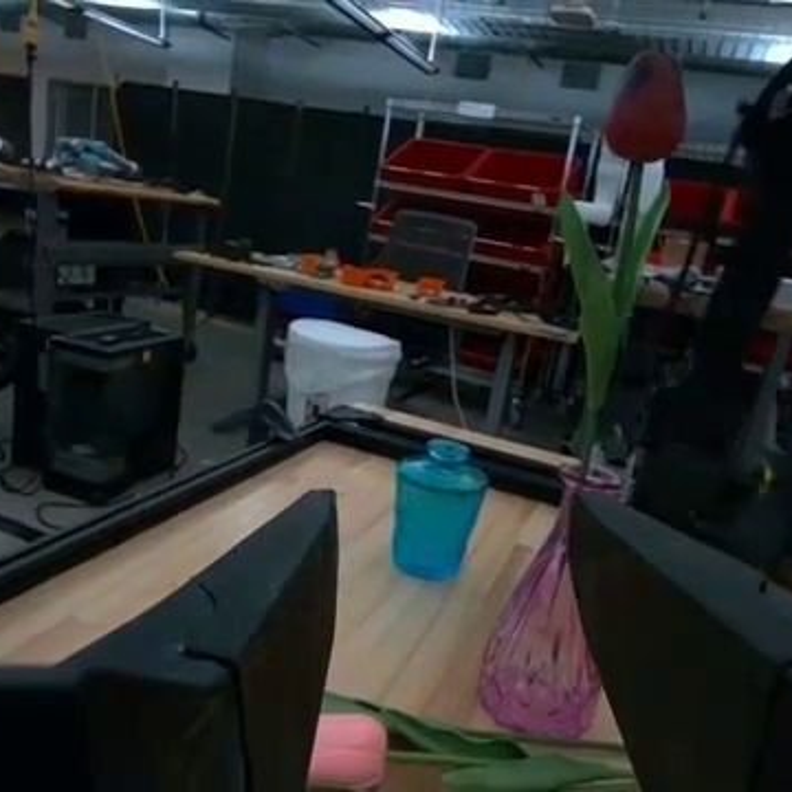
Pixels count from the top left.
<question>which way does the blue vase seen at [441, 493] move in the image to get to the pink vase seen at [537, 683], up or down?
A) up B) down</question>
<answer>B</answer>
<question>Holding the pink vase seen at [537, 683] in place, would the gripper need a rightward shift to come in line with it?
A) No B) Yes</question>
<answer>B</answer>
